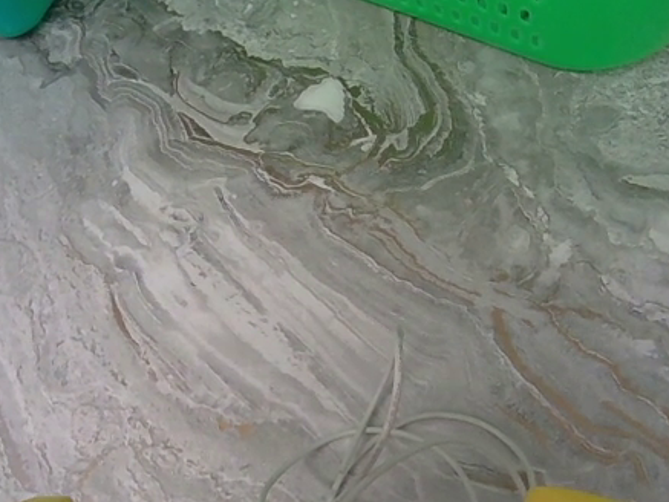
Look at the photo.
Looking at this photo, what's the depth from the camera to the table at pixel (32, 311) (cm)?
It's about 22 cm away.
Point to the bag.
I can't find the bag in this picture.
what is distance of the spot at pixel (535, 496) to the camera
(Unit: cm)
Around 9 cm.
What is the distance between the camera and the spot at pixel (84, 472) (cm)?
19 cm, roughly.
